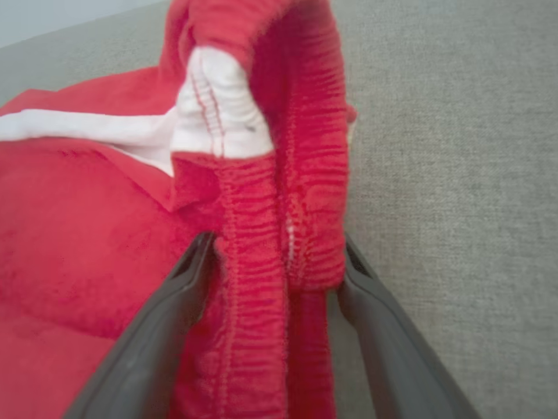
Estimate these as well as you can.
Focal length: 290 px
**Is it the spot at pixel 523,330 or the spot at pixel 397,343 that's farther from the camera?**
the spot at pixel 523,330

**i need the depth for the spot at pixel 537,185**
11.0 cm

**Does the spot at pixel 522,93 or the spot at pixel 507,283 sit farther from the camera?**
the spot at pixel 522,93

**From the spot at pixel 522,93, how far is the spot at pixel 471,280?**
9.4 cm

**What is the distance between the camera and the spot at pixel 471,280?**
9.8 cm

